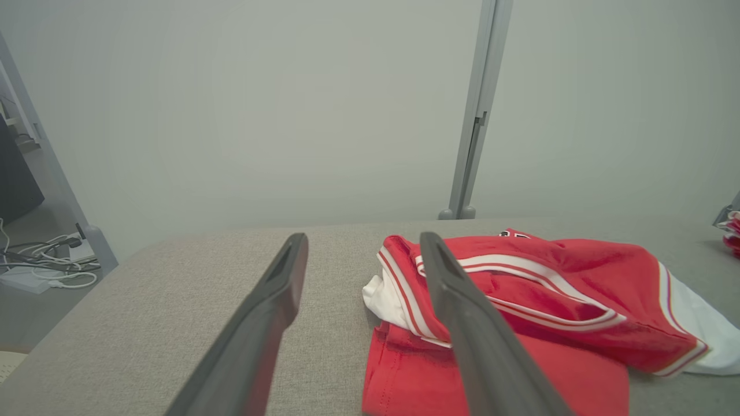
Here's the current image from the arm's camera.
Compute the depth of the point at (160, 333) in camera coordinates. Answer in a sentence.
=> Relative to the camera, the point at (160, 333) sits at a depth of 0.284 metres.
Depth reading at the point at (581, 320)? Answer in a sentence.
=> The z-distance from the camera to the point at (581, 320) is 0.222 metres.
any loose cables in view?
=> Yes, there's a tangle of them on the left.
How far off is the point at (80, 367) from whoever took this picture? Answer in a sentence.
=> Looking through the camera, the point at (80, 367) is about 0.253 metres away.
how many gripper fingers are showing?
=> two fingers
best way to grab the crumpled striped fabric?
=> pinch a raised fold, lift slowly
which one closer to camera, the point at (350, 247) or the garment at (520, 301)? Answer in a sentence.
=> Of the point at (350, 247) and the garment at (520, 301), nearest the camera position is the garment at (520, 301).
